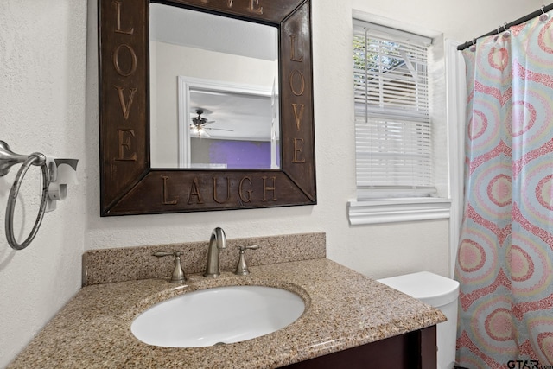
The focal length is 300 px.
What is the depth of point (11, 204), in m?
0.434
